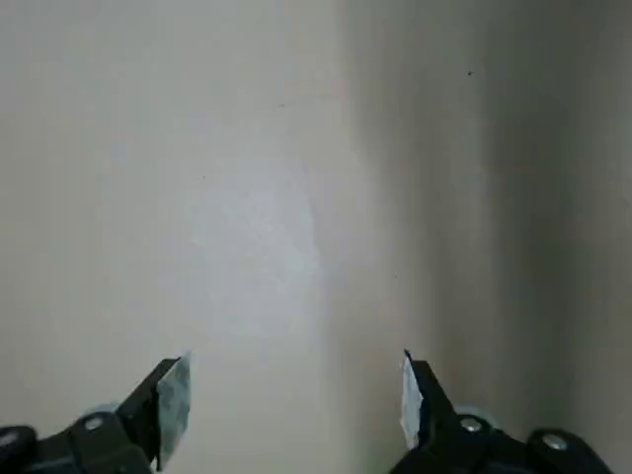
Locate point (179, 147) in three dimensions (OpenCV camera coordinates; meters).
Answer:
(-0.154, -0.105, 0.424)

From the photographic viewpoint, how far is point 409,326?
1.541 feet

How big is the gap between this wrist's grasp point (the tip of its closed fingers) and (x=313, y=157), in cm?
29.8

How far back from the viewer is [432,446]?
0.087 metres

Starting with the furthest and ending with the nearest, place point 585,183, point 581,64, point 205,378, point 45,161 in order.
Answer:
point 205,378 > point 45,161 > point 585,183 > point 581,64

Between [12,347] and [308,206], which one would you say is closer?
[308,206]

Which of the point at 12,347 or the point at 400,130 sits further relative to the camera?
the point at 12,347

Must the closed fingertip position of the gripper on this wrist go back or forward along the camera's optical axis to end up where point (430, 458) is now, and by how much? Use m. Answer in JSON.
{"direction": "back", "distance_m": 0.078}

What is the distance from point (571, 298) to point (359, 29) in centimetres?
38.3

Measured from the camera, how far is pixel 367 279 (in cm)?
45.6

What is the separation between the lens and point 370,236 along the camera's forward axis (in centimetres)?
44.0

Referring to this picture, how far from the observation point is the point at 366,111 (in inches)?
15.74

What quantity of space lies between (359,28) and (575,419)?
1.769 feet

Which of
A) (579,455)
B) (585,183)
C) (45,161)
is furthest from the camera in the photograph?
(45,161)

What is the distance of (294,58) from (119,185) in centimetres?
24.4

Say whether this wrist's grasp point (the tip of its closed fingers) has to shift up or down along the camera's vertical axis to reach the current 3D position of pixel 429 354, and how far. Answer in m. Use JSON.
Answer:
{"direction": "down", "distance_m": 0.089}

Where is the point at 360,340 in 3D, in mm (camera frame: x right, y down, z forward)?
(54, 123, 481)

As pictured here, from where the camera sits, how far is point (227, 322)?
487 millimetres

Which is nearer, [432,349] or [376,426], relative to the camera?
[432,349]

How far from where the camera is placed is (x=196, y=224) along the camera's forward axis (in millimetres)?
450

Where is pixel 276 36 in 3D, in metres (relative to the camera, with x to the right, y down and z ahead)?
(-0.042, -0.208, 0.384)

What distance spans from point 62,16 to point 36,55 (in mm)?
52

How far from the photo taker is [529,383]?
48.1cm

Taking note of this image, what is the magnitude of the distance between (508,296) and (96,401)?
570mm

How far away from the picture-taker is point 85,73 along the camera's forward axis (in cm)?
40.7

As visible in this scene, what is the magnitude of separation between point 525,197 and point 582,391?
0.268 m

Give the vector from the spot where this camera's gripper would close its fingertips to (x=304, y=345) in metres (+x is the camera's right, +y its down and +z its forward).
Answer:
(-0.008, 0.080, 0.332)
